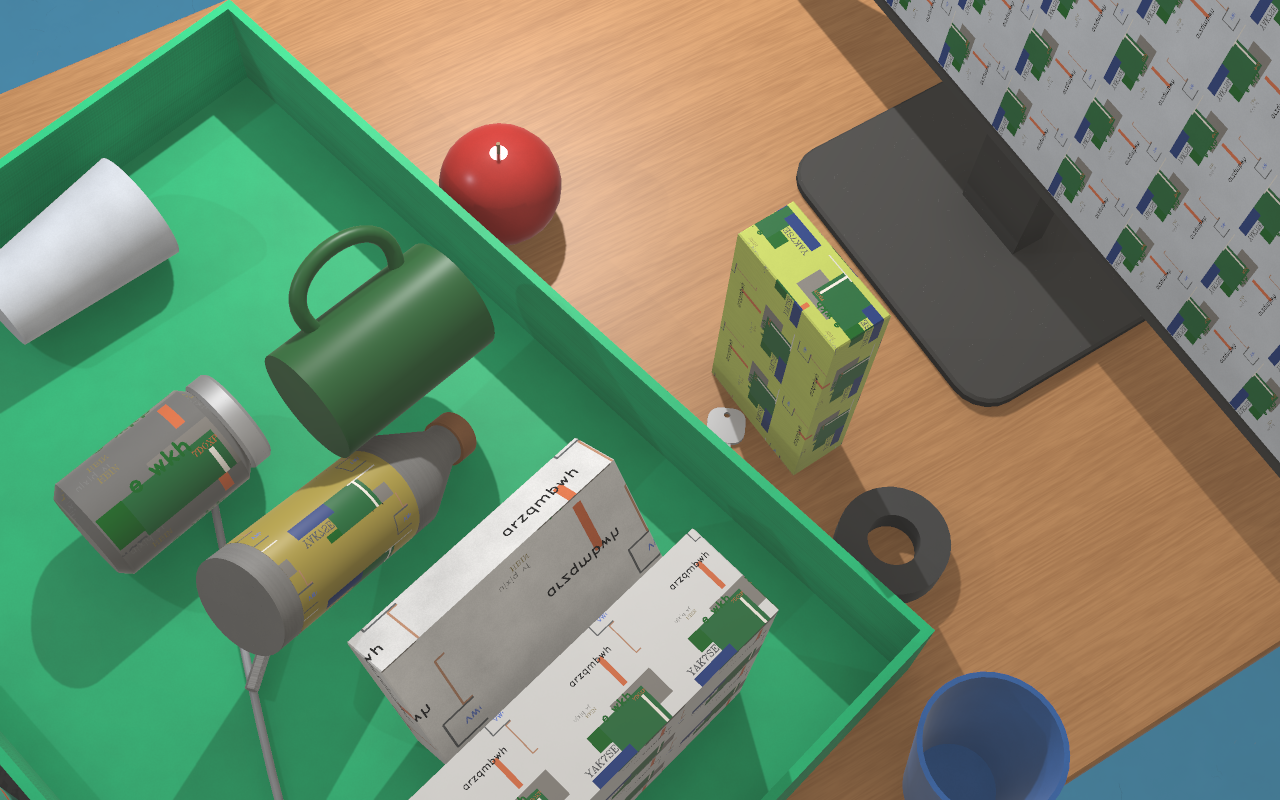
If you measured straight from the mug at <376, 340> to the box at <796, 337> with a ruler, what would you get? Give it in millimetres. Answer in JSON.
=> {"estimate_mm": 231}
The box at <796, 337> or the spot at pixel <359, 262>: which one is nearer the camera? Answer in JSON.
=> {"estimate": "box at <796, 337>"}
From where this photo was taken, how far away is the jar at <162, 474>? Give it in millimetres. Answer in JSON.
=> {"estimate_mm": 909}
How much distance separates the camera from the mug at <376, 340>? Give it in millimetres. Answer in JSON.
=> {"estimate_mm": 893}
